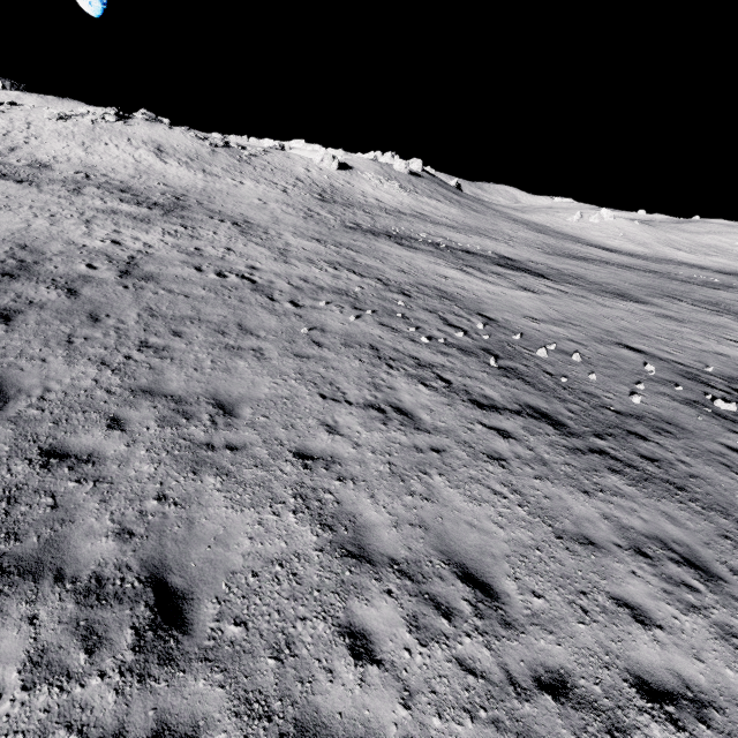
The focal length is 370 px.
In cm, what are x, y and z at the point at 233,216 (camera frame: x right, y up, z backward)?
(-989, 1115, -2694)

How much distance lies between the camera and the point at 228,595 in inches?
184

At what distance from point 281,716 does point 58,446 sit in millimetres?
5562

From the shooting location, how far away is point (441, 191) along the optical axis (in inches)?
2768

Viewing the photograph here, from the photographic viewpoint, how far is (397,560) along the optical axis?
17.9 ft

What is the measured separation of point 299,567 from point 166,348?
7.15m

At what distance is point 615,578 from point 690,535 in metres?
2.40

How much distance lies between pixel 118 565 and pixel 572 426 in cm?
998

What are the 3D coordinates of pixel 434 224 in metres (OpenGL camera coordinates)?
(7.94, 17.64, -44.97)

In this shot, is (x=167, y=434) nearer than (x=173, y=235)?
Yes

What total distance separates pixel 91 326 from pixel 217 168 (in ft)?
133

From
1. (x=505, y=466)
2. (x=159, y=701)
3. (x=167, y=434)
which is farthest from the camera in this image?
(x=505, y=466)

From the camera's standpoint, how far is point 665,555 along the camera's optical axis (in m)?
6.39

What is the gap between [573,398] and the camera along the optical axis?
440 inches

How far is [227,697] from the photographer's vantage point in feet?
12.5

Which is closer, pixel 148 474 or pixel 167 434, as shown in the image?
pixel 148 474

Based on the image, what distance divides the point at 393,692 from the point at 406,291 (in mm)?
16138

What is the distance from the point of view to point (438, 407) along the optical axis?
9414mm

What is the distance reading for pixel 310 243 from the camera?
77.8 ft

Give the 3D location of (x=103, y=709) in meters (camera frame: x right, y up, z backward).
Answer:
(-2.56, -3.28, -3.56)

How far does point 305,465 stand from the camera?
6.88 meters

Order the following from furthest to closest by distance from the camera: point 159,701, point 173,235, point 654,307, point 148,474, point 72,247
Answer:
point 654,307 > point 173,235 > point 72,247 > point 148,474 > point 159,701

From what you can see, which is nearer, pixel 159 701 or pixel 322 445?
pixel 159 701
